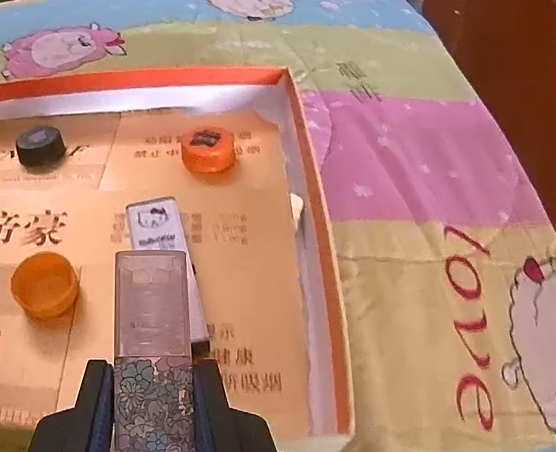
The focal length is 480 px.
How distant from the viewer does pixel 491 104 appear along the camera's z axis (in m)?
0.75

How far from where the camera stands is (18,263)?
0.21 m

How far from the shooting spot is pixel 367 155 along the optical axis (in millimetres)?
295

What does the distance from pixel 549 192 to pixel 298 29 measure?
0.44 metres

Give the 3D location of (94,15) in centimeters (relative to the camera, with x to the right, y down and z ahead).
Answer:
(-17.7, -22.2, 43.4)

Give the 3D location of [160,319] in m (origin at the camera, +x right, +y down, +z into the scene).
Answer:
(-0.029, 0.024, 0.117)

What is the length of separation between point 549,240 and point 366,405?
0.552 feet

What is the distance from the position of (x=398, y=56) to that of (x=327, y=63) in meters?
0.07

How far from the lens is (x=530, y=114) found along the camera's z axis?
25.28 inches

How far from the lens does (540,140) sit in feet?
2.05

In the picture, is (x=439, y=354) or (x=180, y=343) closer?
(x=180, y=343)

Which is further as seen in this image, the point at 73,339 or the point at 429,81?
the point at 429,81

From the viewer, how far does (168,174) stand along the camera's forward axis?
258mm

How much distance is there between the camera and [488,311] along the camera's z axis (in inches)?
8.81

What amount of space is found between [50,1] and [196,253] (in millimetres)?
437

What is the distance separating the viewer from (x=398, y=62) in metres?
0.39

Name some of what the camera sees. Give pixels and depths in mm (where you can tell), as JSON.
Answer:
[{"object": "clear floral-patterned lighter", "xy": [155, 418]}, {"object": "pastel cartoon-sheep cloth", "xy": [436, 185], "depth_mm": 283}]

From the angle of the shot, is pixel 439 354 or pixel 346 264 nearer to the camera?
pixel 439 354
